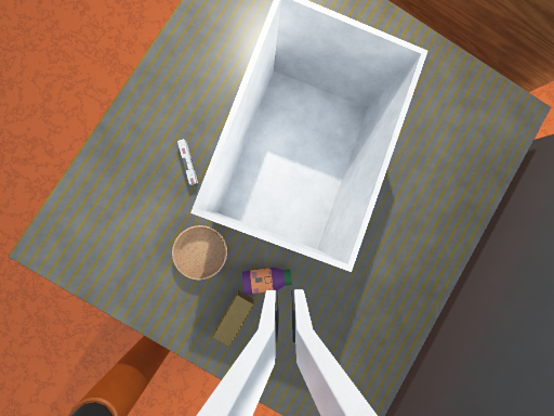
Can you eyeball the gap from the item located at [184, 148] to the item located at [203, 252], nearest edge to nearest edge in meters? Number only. 0.08
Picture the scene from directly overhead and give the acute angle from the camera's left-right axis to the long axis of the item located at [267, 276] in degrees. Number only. 7
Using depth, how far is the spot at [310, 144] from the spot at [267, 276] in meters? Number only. 0.27
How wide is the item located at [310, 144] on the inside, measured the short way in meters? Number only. 0.21
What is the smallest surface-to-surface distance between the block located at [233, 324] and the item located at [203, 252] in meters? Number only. 0.05
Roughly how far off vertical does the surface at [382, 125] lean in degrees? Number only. 0
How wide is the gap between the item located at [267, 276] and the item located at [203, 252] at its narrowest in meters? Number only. 0.04
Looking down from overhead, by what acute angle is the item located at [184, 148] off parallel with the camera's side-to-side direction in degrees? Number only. 74
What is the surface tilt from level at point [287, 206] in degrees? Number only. 0
